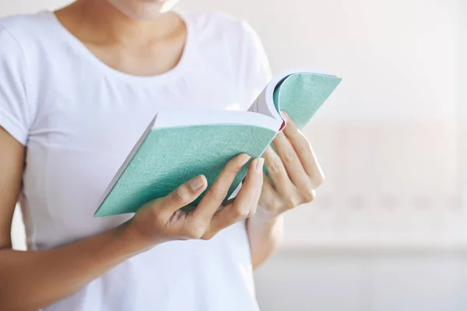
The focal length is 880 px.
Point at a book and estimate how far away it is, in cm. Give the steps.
Position in the image: (211, 141)
Edges: (94, 214), (337, 76)
Size in pixels = √((337 - 94)² + (214 - 76)²) = 279 px
Physical size ≈ 26.0 cm
Distance = focal length × physical size / size in pixels = 880 × 26.0 / 279 = 82.0 cm
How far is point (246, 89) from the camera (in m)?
1.083
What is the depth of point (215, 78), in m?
1.057
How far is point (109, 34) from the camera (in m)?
1.042
